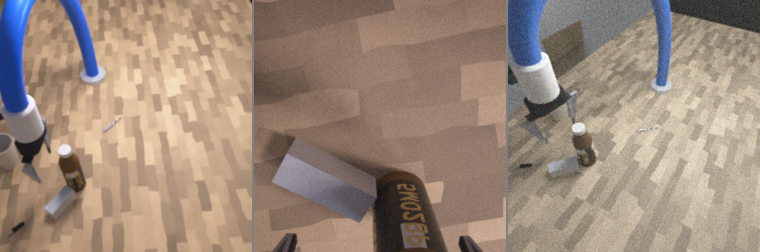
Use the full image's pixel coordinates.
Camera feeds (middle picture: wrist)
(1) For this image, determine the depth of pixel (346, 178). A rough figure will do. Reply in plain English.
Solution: Estimated at 23 centimetres.
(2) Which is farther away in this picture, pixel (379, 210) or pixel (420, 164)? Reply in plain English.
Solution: The farther one is pixel (420, 164).
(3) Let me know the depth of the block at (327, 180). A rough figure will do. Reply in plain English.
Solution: Close to 23 centimetres.
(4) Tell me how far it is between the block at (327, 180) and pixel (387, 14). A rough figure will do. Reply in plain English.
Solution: Looks like 13 centimetres.
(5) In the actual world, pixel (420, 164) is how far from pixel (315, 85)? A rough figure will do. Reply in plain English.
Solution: Roughly 11 centimetres in a straight line.
